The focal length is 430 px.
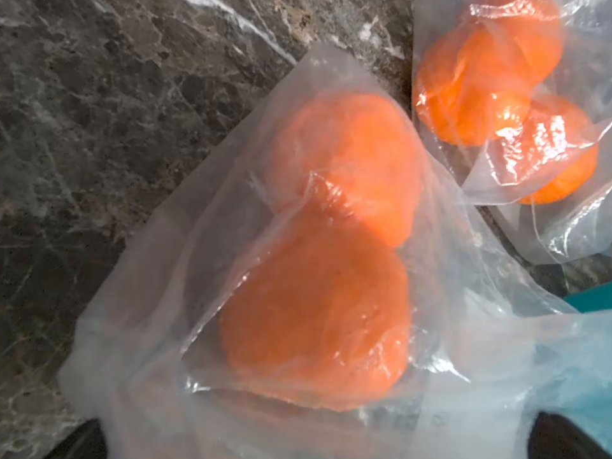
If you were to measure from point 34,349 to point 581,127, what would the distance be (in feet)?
0.965

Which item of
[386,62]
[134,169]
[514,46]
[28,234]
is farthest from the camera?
[386,62]

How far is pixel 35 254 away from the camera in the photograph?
146 mm

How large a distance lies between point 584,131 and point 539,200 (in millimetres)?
48

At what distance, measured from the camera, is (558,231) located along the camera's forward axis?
0.909 ft

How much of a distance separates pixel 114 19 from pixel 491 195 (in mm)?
219

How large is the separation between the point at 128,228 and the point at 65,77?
57 mm

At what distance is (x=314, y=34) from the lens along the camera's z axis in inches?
9.42

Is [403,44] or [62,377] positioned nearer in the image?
[62,377]

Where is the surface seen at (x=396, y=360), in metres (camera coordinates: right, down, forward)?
(0.033, 0.044, 0.160)

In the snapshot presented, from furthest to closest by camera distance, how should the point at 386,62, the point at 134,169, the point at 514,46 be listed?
1. the point at 386,62
2. the point at 514,46
3. the point at 134,169

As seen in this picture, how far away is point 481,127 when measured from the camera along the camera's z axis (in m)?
0.245

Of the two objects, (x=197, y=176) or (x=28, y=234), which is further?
(x=197, y=176)

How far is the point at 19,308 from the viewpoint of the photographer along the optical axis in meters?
0.142

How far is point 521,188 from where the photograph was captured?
0.843 ft

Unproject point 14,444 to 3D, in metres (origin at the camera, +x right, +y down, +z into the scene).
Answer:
(-0.088, 0.060, 0.138)

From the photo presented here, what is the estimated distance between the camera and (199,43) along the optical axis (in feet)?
0.634

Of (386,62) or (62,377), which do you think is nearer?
(62,377)

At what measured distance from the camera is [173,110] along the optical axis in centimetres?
18.2

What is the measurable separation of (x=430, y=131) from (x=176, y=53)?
6.32 inches

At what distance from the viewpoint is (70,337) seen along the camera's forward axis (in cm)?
15.0

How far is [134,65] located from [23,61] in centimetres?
3.8

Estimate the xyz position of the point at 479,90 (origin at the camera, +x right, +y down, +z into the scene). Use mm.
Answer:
(101, -76, 240)
